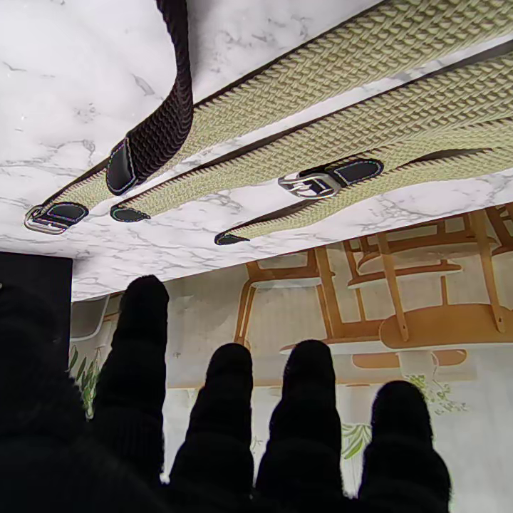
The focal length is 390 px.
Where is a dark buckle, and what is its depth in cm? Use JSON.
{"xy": [315, 186], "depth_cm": 31.8}
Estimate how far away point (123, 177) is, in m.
0.274
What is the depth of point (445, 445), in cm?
50.8
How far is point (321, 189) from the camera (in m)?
0.323
